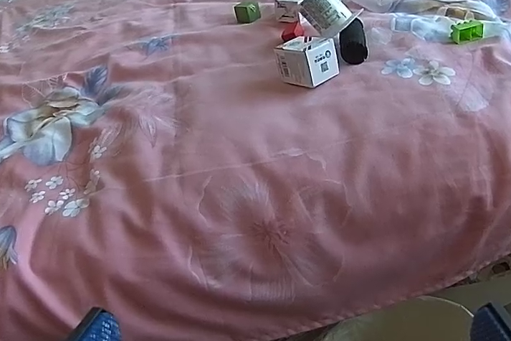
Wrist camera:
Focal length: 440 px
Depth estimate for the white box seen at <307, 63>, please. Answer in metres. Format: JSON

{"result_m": 0.460}

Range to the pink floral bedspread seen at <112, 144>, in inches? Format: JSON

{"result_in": 18.2}

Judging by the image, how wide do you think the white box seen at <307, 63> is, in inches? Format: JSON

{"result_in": 2.7}

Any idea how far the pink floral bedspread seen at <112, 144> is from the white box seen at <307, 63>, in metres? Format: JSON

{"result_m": 0.235}

